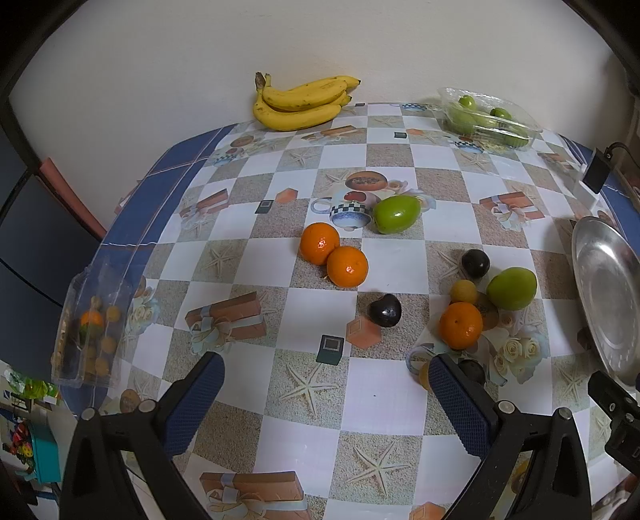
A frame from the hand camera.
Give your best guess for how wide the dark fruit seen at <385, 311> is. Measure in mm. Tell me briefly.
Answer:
Around 27 millimeters across.
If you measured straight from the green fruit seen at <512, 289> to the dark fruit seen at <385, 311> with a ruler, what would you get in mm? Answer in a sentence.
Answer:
I get 113 millimeters.
